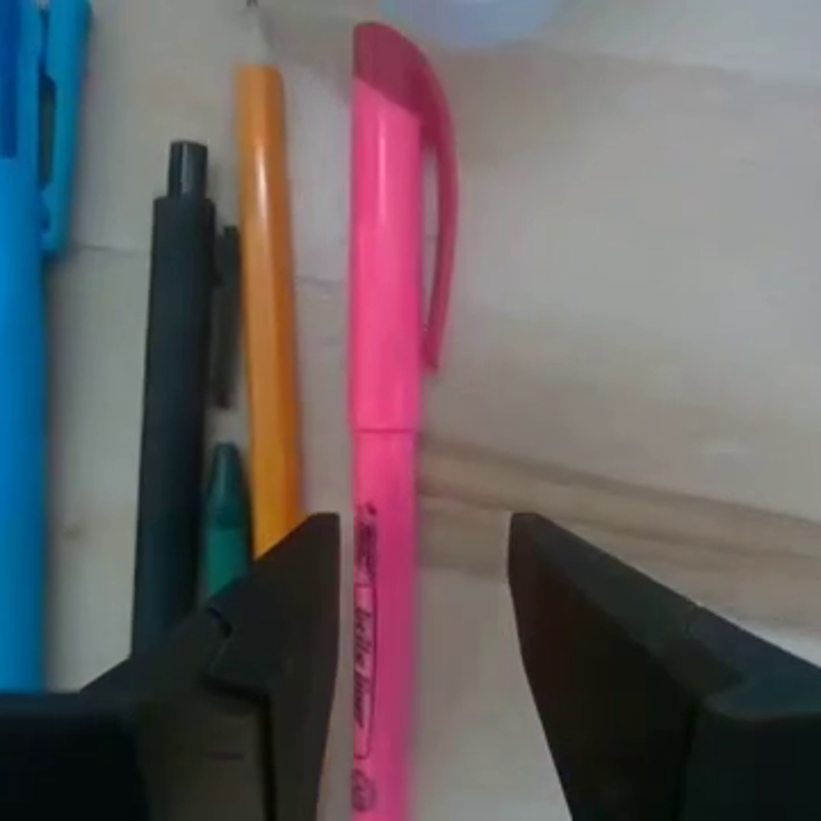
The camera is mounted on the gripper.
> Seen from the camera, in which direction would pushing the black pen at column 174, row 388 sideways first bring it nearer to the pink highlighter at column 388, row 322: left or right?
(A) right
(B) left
A
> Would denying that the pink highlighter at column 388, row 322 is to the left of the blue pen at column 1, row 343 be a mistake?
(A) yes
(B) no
B
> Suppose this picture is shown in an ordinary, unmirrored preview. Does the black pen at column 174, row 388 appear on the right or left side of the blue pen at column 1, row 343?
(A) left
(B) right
B
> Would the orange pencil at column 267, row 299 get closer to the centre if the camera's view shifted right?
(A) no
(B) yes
A
